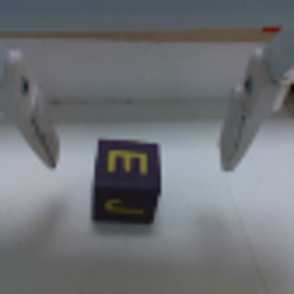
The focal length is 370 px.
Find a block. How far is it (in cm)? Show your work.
Pixel: (127, 187)
Edges: (126, 141), (126, 222)
Span in pixels = 222 - 141 = 81 px
Physical span ≈ 4.4 cm
Depth = focal length · physical span / span in pixels = 370 · 4.4 / 81 = 20.1 cm
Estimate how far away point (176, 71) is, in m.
0.262
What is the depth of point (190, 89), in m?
0.277
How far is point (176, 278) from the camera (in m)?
0.190
